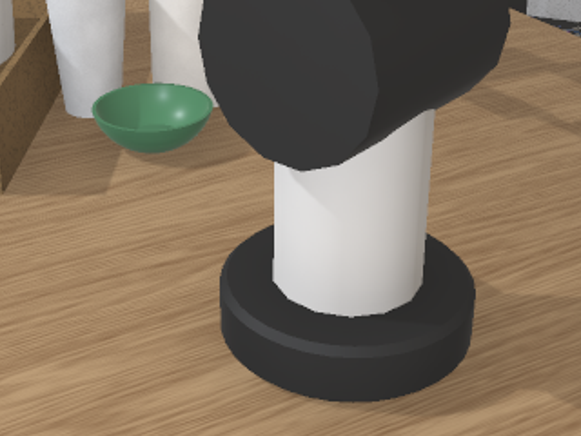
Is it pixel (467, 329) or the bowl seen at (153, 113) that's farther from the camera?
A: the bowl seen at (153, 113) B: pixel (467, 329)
A
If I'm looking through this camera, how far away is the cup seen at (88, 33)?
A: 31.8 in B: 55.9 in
A
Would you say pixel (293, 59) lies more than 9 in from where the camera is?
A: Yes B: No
A
